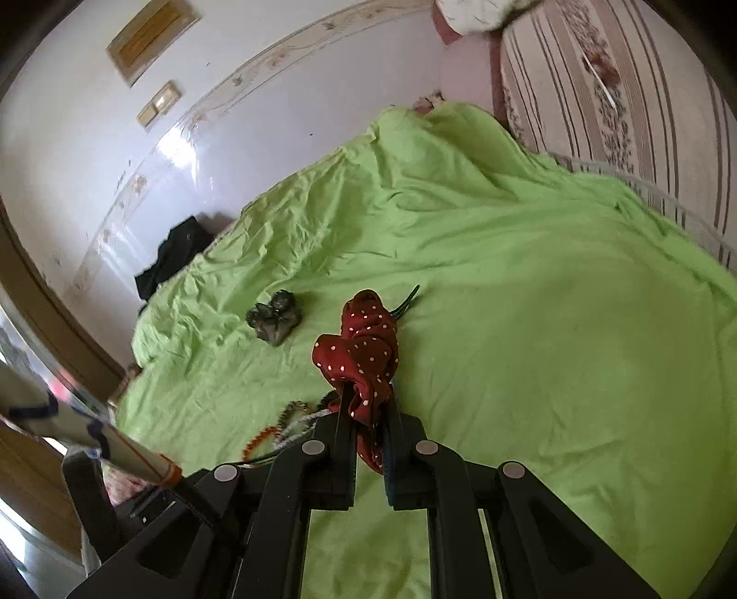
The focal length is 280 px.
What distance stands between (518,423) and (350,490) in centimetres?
16.9

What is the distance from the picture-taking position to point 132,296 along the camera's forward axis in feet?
2.972

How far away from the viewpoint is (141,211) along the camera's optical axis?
712mm

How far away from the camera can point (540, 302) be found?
237 mm

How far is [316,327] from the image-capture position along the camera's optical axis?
430mm

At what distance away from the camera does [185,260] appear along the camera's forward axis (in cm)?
68.8

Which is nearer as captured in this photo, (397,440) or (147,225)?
(397,440)

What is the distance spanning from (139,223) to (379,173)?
89.4cm

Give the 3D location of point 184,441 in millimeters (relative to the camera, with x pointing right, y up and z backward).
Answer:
(-328, -225, -404)

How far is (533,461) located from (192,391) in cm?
60.8

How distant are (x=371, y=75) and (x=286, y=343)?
72.9 centimetres

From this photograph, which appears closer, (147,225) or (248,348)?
(248,348)

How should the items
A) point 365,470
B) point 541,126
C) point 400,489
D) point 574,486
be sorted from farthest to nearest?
point 541,126 > point 365,470 > point 574,486 > point 400,489

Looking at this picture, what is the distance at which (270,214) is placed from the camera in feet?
1.725

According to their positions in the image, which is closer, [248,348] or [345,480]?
[345,480]

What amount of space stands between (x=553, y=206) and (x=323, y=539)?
0.448 m

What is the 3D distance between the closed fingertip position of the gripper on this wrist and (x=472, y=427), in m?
0.124

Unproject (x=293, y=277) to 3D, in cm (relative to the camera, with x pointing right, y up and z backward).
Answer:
(-13.1, 7.6, -51.1)

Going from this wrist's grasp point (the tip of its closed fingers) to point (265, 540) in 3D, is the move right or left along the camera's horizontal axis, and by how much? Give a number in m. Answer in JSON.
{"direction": "left", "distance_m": 0.023}

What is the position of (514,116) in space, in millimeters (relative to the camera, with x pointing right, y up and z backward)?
(271, 364, -359)

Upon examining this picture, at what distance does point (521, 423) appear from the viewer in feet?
0.595

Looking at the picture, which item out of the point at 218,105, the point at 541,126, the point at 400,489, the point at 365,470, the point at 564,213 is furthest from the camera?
the point at 218,105

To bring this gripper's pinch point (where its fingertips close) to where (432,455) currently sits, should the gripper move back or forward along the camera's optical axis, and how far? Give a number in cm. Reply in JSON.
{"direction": "back", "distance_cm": 5.5}

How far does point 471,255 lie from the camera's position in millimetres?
331

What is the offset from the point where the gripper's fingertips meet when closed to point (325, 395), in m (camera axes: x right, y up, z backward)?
(-0.046, -0.054, -0.194)

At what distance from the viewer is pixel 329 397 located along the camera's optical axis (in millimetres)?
316

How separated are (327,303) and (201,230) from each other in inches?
21.48
